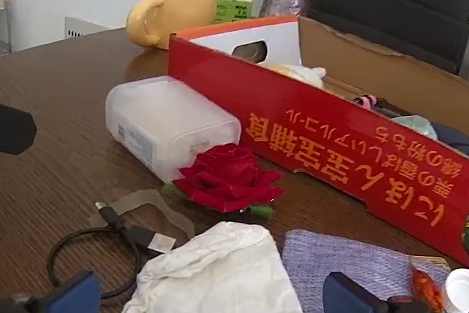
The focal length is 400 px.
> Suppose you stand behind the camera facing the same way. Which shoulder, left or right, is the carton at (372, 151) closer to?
right
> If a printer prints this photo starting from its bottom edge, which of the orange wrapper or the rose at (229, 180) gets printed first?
the orange wrapper
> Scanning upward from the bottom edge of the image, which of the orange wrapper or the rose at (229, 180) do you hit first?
the orange wrapper
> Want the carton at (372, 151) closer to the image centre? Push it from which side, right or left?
right
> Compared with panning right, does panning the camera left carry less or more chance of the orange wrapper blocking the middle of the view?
less
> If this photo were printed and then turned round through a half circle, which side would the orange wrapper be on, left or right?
left
